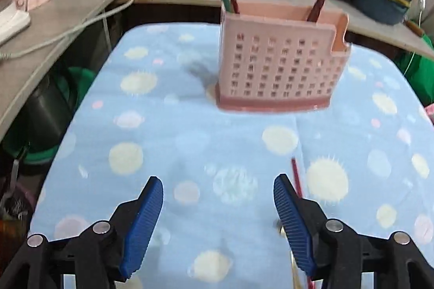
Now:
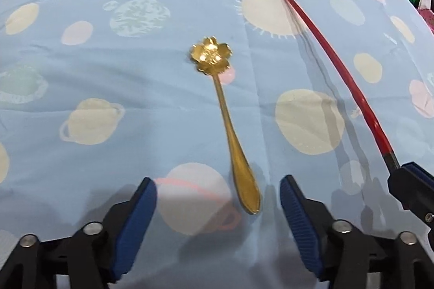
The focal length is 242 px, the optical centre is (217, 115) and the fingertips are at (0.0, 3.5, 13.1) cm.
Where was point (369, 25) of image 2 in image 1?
[393, 175]
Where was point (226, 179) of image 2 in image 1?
out of view
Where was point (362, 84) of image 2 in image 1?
[379, 230]
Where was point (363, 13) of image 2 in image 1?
[391, 163]
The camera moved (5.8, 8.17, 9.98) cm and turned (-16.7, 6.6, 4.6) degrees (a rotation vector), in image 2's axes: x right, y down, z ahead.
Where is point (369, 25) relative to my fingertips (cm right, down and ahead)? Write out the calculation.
Same point in image 1: (393, 175)
Lens distortion: too large to triangulate
Depth: about 22.1 cm
Right of the camera: about 17.2 cm
Down from the camera: about -10.2 cm
From the fingertips = (right, down, depth) - fingertips = (17.2, -10.2, 22.1) - (0.0, 3.5, 13.1) = (17.2, -13.7, 9.0) cm
Would the fingertips close on that exact spot? no
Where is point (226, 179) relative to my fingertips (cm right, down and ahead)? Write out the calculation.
Same point in image 1: out of view, so can't triangulate
Depth: about 13.6 cm
Right of the camera = (x - centre x) * depth / focal length = (226 - 217) * 13.6 / 242 = 0.5 cm
Down from the camera = (y - centre y) * depth / focal length = (179 - 115) * 13.6 / 242 = 3.6 cm
From the fingertips = (right, down, depth) - fingertips = (0.5, 3.6, 13.6) - (0.0, 3.5, 13.1) = (0.5, 0.1, 0.5) cm
Would the fingertips close on that exact spot? yes
